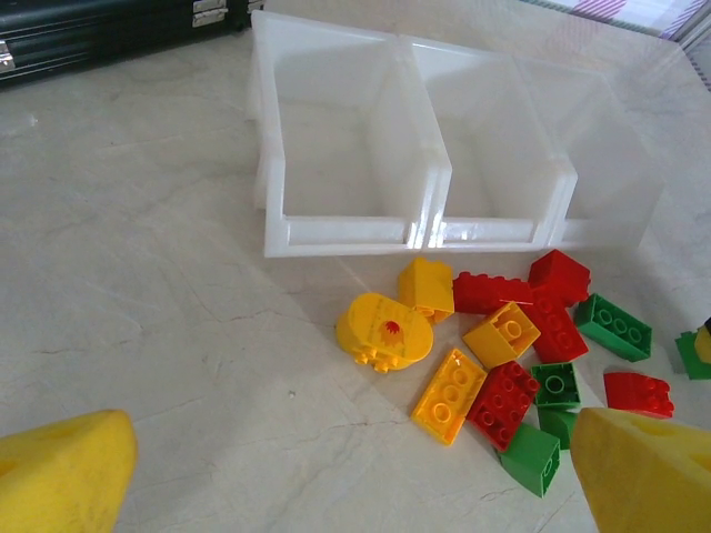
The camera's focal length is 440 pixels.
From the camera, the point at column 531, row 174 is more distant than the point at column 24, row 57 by 76 mm.
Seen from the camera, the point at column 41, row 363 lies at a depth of 250 mm.
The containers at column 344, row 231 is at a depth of 310 mm.
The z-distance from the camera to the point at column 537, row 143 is 367 mm.
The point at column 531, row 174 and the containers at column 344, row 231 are 181 mm apart.
